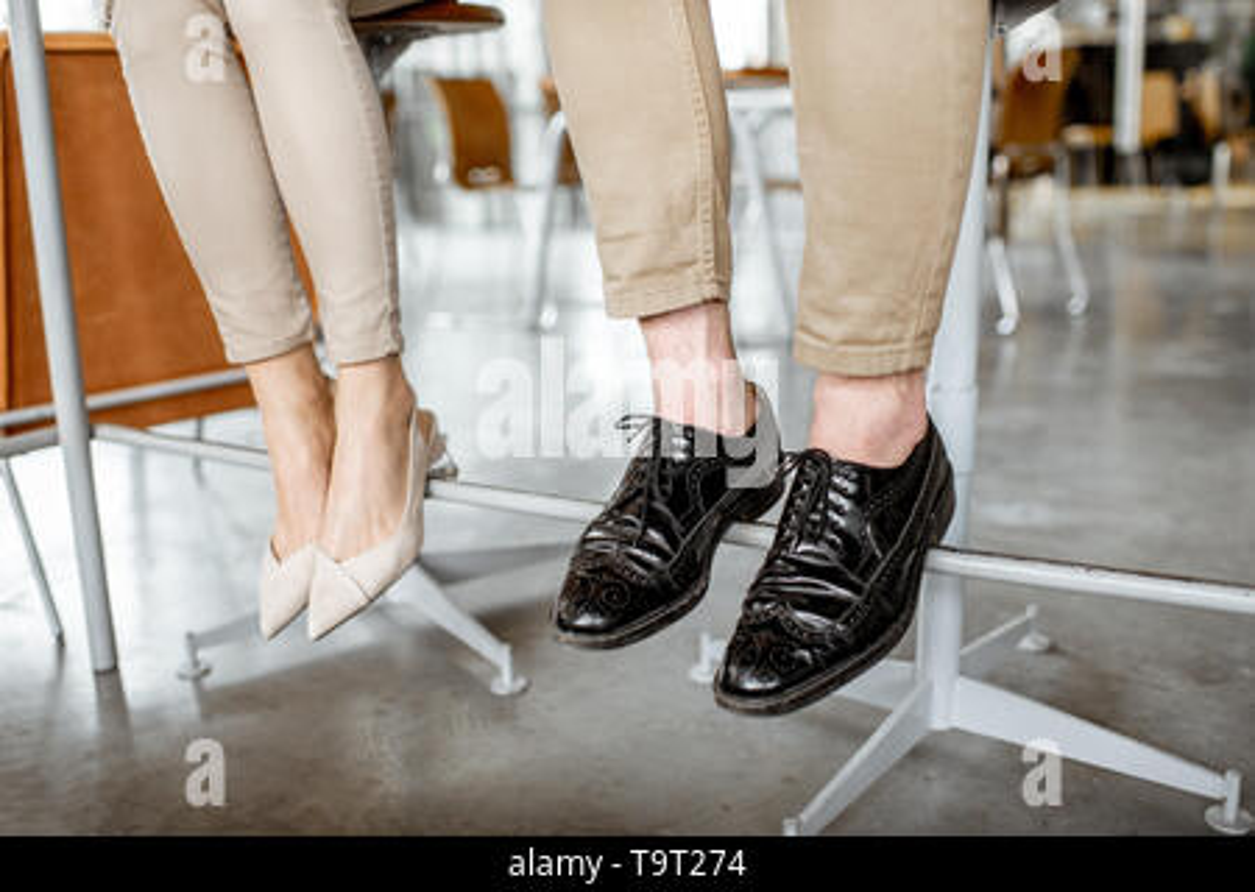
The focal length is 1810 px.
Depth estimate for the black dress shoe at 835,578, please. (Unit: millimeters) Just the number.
1382
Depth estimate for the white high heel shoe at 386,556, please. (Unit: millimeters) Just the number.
1516
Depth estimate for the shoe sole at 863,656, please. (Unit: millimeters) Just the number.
1378
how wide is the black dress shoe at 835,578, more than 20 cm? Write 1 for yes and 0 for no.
0
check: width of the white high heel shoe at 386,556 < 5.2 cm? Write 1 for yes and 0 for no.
0
